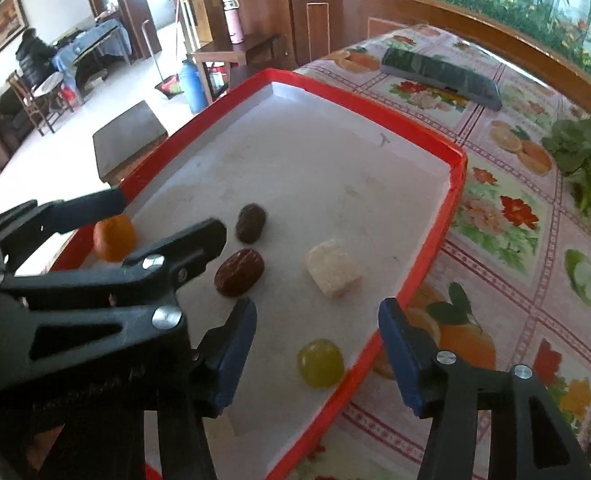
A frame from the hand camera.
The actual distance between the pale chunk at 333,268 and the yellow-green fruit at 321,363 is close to 5.0 centimetres.
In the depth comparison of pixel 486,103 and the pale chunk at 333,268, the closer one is the pale chunk at 333,268.
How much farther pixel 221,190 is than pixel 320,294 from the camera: 4.2 centimetres.
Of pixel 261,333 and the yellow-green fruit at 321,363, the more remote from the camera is pixel 261,333.
